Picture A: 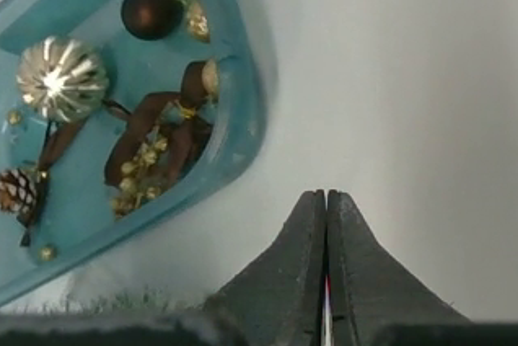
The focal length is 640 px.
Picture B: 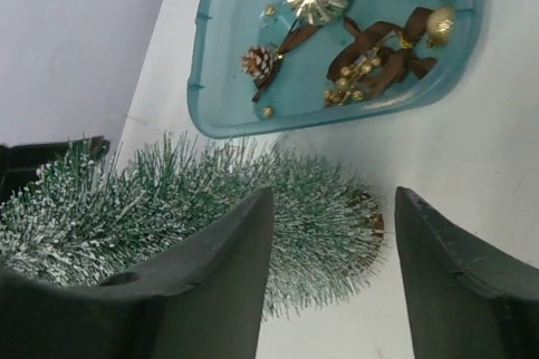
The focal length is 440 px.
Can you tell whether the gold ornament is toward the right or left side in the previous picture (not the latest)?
Left.
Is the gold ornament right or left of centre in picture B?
Right.
